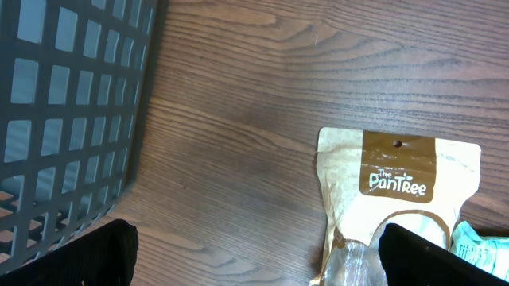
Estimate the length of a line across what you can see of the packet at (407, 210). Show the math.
Physical span ≈ 13.1 cm
Edges: (324, 206), (458, 214)
Span in the image = √((458 − 324)² + (214 − 206)²) = 134 px
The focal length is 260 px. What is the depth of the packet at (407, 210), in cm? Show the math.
Distance = focal length × physical span / span in the image = 260 × 13.1 / 134 = 25.4 cm
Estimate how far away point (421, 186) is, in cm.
24.5
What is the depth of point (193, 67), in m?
0.301
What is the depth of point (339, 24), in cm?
26.6
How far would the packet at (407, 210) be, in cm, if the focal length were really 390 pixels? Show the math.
Distance = focal length × physical span / span in the image = 390 × 13.1 / 134 = 38.1 cm
